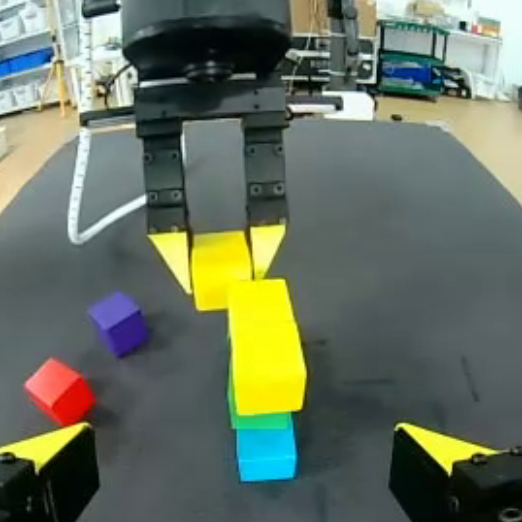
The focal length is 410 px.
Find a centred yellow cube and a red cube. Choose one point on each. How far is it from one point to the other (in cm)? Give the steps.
Centred yellow cube: pixel (218, 253), depth: about 21.8 cm
Red cube: pixel (59, 389), depth: about 22.9 cm
Offset across the image: about 13.1 cm
Depth offset = 22.9 - 21.8 = 1.1 cm
Distance = sqrt(offset across the image^2 + depth offset^2) = sqrt(13.1^2 + 1.1^2) = 13.1 cm
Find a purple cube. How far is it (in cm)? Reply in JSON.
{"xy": [119, 319], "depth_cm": 27.4}
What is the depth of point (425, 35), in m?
3.306
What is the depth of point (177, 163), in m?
0.204
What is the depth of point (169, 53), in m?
0.138
